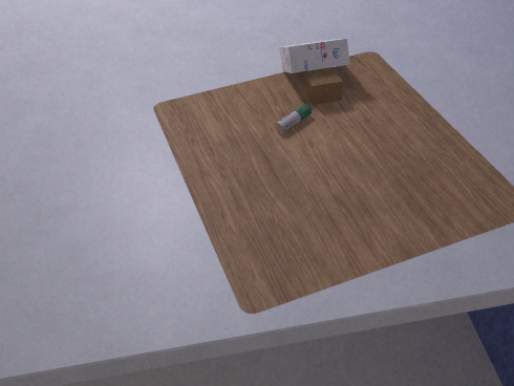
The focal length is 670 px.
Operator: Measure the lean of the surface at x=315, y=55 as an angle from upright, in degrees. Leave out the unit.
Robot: 30
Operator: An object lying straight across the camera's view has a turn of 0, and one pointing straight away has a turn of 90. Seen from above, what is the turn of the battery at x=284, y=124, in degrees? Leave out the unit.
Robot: 44
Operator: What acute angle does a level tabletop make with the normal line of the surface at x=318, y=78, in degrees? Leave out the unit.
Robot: 90
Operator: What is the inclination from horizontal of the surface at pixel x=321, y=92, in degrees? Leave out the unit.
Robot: 90
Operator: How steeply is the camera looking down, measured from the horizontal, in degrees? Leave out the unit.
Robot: 42
